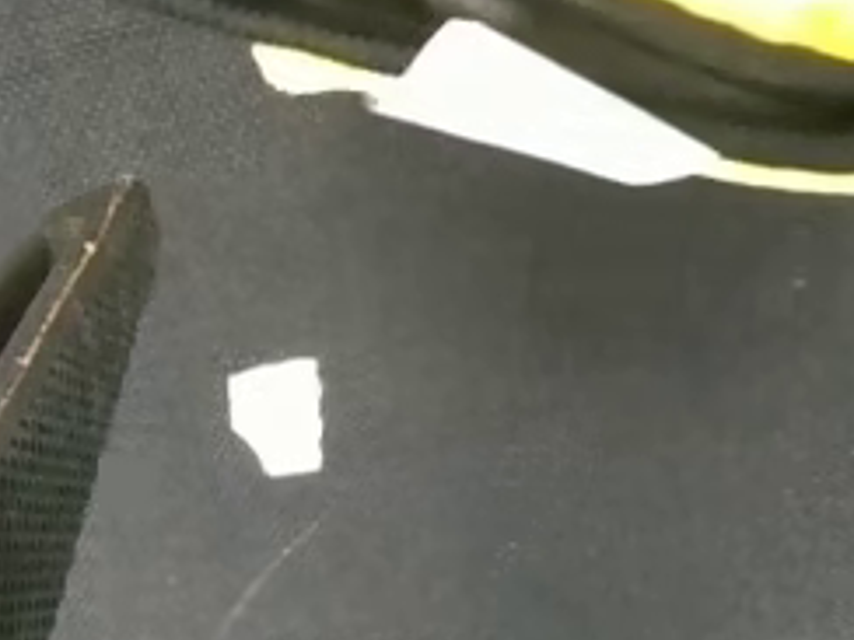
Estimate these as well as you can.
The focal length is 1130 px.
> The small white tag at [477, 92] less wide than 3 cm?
Yes.
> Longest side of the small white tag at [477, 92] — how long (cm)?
5.6
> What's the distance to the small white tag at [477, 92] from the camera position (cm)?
19.4
